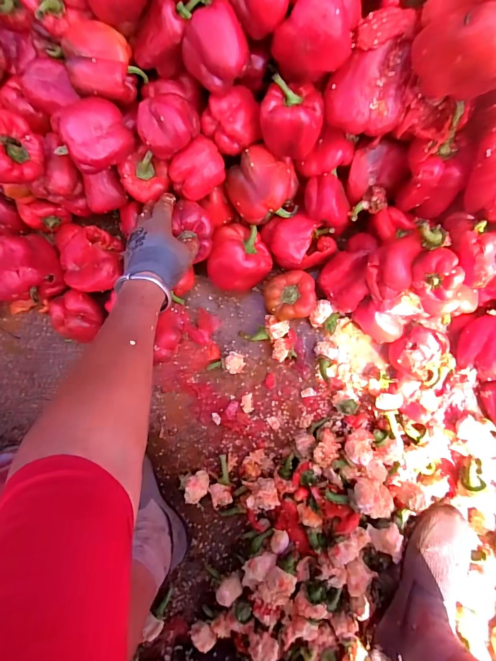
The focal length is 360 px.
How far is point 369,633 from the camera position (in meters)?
0.53

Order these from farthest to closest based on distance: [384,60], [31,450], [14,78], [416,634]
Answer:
[14,78]
[416,634]
[384,60]
[31,450]

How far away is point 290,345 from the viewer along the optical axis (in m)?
0.59

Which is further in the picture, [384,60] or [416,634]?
[416,634]

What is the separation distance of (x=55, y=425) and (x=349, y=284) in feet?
1.43

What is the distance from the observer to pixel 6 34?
52.7 centimetres

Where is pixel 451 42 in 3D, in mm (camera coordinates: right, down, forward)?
(188, -266, 335)

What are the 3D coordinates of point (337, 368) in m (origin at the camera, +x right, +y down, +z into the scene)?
(0.150, 0.064, 0.607)

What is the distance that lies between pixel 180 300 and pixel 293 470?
1.076 feet

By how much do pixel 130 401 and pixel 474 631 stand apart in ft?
2.10

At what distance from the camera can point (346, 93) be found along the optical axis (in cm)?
42.3

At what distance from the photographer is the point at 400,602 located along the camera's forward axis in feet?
1.65

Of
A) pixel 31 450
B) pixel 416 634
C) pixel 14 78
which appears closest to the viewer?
pixel 31 450

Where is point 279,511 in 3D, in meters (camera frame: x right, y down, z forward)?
(0.050, 0.286, 0.573)

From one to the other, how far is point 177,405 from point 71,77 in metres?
0.47

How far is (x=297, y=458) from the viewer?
0.58 m

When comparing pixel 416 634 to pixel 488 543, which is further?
pixel 488 543

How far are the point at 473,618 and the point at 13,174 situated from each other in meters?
0.90

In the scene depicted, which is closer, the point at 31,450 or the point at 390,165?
the point at 31,450

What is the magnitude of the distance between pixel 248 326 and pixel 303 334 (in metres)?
0.09

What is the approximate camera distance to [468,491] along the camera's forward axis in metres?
0.54

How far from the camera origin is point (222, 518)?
60.6 cm

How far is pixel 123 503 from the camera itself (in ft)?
0.77
